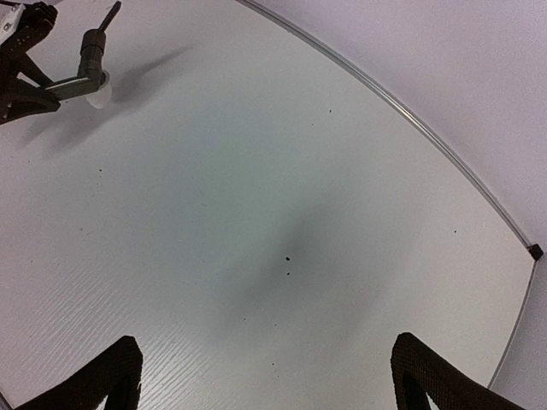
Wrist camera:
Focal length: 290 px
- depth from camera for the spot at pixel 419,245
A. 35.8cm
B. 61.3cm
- A
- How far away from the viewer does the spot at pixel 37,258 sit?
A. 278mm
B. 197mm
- A
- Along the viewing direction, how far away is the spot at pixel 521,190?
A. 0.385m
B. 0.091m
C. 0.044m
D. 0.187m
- A
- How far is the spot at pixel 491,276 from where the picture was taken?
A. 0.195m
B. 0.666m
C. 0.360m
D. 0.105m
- C
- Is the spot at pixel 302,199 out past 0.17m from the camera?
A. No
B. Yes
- B
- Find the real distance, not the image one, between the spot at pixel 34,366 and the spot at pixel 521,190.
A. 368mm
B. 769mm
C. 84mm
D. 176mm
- B
